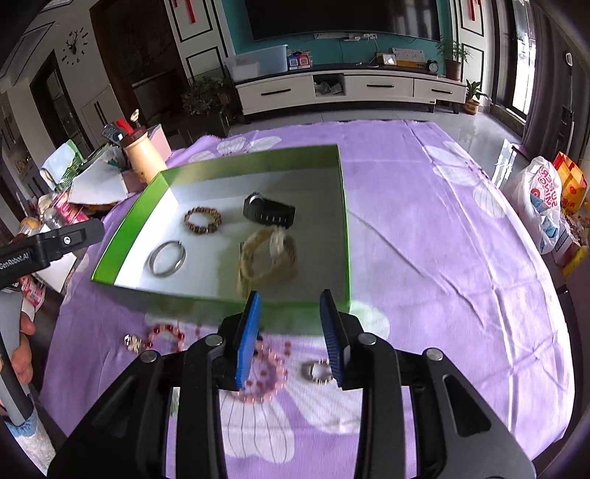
In this picture, how far from the camera is the spot at pixel (440, 281) in cm? Answer in JSON. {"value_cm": 19.7}
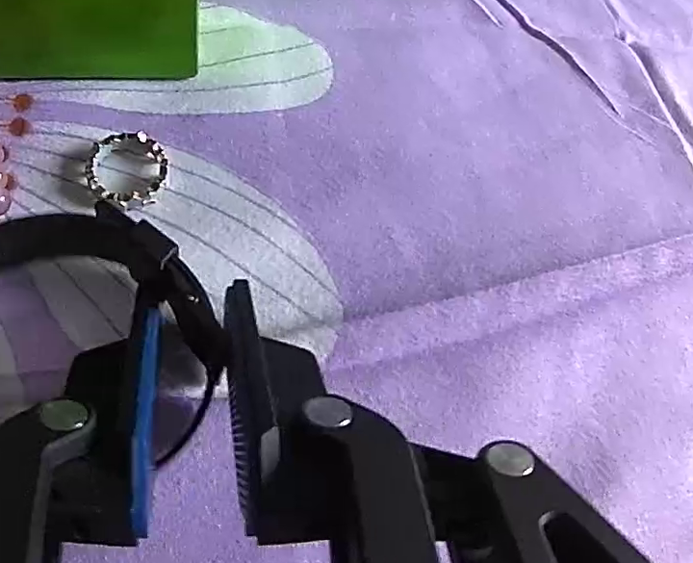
In this picture, how far from the camera is the spot at pixel (478, 369) in cm? Answer in JSON. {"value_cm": 14.0}
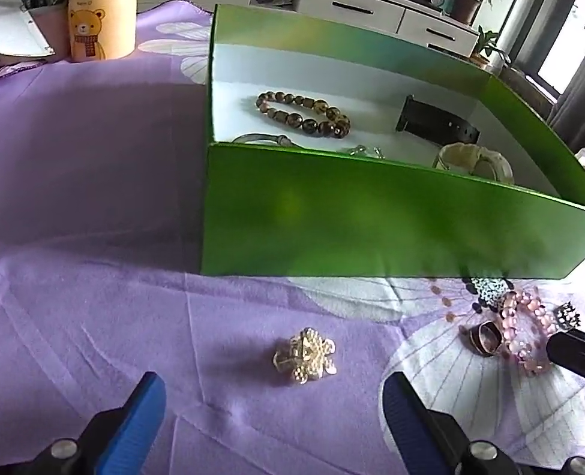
In this picture, how far from the camera is the spot at pixel (541, 73) in cm? Answer in JSON. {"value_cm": 232.5}
